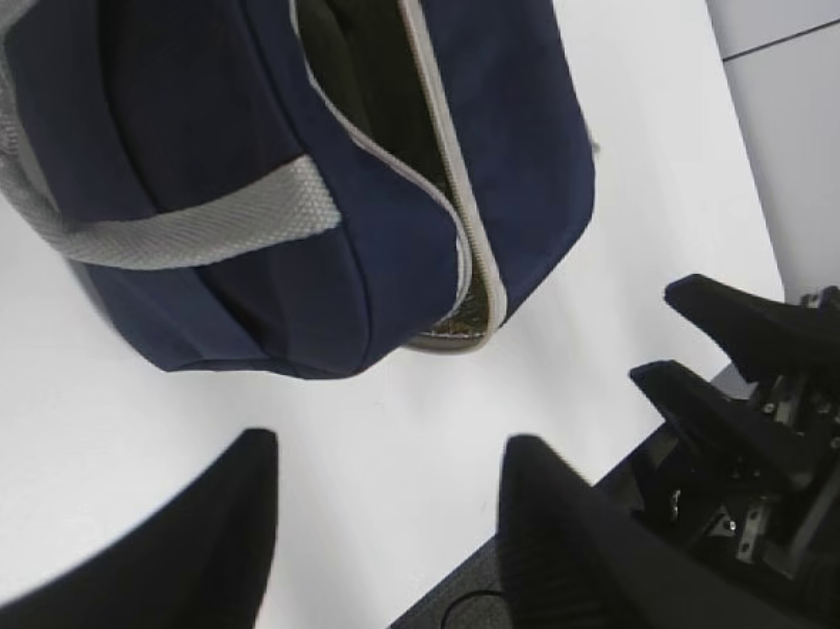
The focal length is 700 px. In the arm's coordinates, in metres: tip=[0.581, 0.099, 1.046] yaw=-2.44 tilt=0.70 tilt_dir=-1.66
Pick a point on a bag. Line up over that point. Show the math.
Bag: at (303, 188)
Going straight down, the gripper lands at: (105, 426)
Gap right in the picture ≈ 0.005 m
Gap up in the picture ≈ 0.071 m
Picture right, in the arm's axes = (cos(yaw), sin(yaw)) = (cos(-2.44), sin(-2.44)) = (-0.764, -0.645)
Picture up, in the arm's axes = (-sin(yaw), cos(yaw)) = (0.645, -0.764)
Move = gap right × picture right + gap up × picture up = 0.005 × (-0.764, -0.645) + 0.071 × (0.645, -0.764) = (0.042, -0.057) m
Target = tip + move = (0.581, 0.099) + (0.042, -0.057) = (0.623, 0.042) m
Distance to move = √(0.042² + (-0.057)²) = 0.071 m
Lined up before the move (within 0.02 m)? 0.071 ≥ 0.02, so no
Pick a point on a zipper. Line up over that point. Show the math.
Zipper: at (492, 281)
Going straight down, the gripper lands at: (105, 426)
Gap right in the picture ≈ 0.099 m
Gap up in the picture ≈ 0.060 m
Picture right, in the arm's axes = (cos(yaw), sin(yaw)) = (cos(-2.44), sin(-2.44)) = (-0.764, -0.645)
Picture up, in the arm's axes = (-sin(yaw), cos(yaw)) = (0.645, -0.764)
Move = gap right × picture right + gap up × picture up = 0.099 × (-0.764, -0.645) + 0.060 × (0.645, -0.764) = (-0.037, -0.110) m
Target = tip + move = (0.581, 0.099) + (-0.037, -0.110) = (0.544, -0.011) m
Distance to move = √((-0.037)² + (-0.110)²) = 0.116 m
Lined up before the move (within 0.02 m)? 0.116 ≥ 0.02, so no
